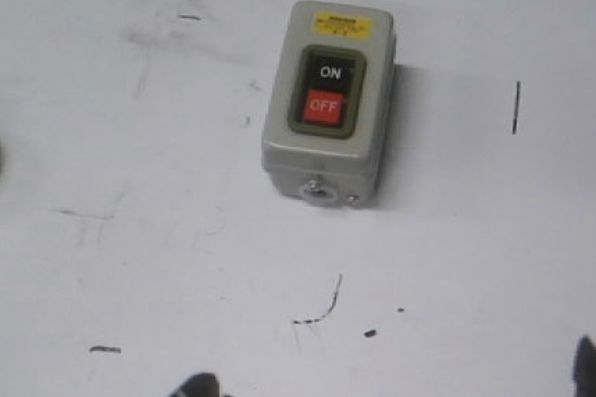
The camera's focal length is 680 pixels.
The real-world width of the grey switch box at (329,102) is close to 5.9 cm.
